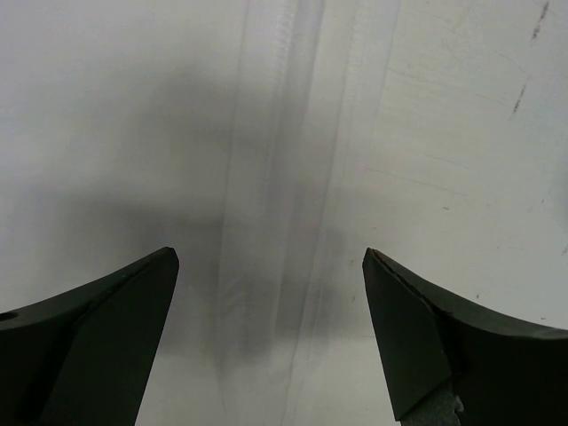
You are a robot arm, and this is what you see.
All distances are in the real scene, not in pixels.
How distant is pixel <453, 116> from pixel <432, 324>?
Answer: 11.8 cm
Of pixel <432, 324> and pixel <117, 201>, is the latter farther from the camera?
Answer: yes
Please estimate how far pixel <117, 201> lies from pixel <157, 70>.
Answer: 5.5 cm
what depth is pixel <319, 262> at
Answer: 17.7 cm
